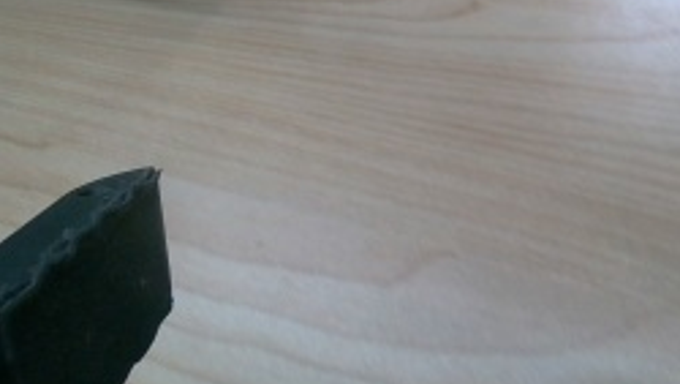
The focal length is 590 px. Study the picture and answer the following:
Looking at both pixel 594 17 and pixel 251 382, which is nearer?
pixel 251 382

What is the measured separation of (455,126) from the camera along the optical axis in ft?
0.569

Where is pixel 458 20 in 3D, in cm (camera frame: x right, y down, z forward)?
(4.1, -5.9, 19.8)

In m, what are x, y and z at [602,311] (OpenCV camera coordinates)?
(0.062, 0.028, 0.135)

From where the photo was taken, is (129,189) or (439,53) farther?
(439,53)

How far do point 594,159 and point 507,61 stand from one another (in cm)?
4.5

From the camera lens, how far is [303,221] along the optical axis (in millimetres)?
166

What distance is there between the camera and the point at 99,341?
75 mm

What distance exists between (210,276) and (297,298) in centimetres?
2.6

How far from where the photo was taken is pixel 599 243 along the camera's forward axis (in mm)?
144

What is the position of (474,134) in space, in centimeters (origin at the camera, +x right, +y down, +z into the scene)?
(4.0, -1.7, 17.0)

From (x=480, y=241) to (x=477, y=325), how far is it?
23 millimetres

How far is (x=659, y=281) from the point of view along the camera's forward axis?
5.34 inches

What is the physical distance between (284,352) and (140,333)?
0.222 feet

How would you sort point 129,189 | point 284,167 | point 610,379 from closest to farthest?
point 129,189 → point 610,379 → point 284,167

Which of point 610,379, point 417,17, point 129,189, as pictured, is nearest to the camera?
point 129,189

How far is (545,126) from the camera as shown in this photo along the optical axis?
16.7 centimetres

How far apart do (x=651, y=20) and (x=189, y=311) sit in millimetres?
166

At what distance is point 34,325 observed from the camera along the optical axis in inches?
2.55

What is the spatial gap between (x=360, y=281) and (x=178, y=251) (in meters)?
0.053

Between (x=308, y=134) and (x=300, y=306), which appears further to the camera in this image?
(x=308, y=134)

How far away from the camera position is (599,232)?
0.146 m

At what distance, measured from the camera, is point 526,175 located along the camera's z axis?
15.9cm
